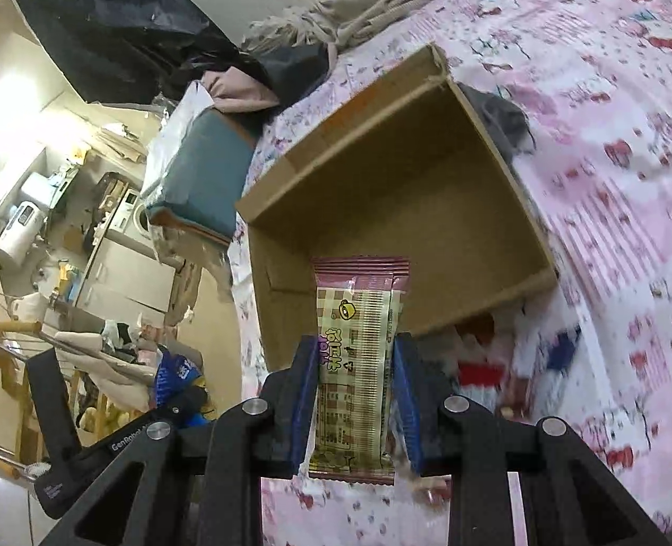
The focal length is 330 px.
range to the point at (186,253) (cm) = 105.4
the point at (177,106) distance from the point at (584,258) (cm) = 130.4
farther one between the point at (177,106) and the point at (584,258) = point at (177,106)
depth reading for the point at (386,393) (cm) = 11.0
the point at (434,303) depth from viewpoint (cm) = 31.8
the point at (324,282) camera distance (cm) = 12.5
